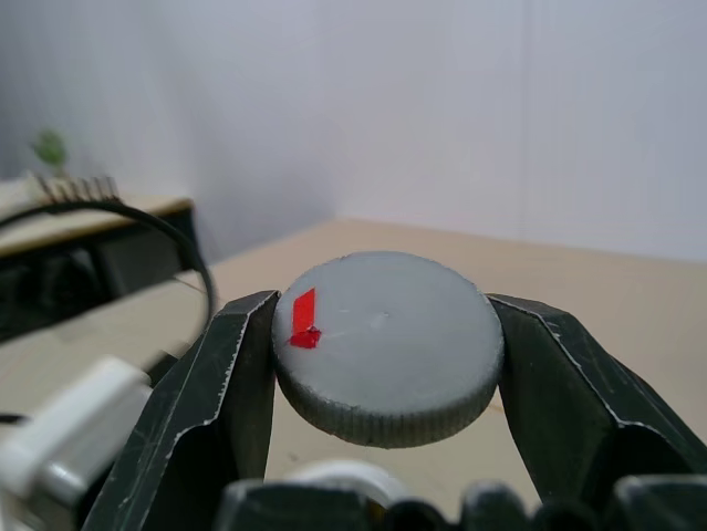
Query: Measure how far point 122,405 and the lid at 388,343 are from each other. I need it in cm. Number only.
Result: 9.3
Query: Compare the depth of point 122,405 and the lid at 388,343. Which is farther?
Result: point 122,405
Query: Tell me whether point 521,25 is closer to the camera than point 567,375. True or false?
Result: False
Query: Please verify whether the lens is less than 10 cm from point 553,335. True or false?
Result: True
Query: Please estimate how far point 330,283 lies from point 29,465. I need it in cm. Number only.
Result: 9.2
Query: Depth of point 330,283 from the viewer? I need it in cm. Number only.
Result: 9.8
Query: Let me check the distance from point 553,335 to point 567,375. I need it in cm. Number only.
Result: 0.8
